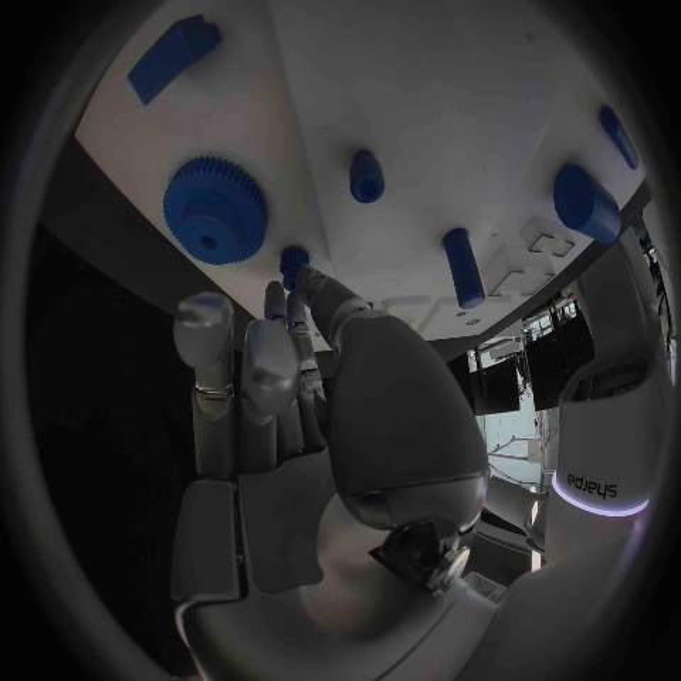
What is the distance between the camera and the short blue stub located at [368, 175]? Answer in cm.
It's 5.7 centimeters away.

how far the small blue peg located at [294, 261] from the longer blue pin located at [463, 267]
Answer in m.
Somewhere around 0.106 meters.

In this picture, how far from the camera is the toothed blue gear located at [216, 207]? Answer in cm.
That's 7.1 centimeters.

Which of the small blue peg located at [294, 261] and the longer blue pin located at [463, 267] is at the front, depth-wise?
Looks like the longer blue pin.

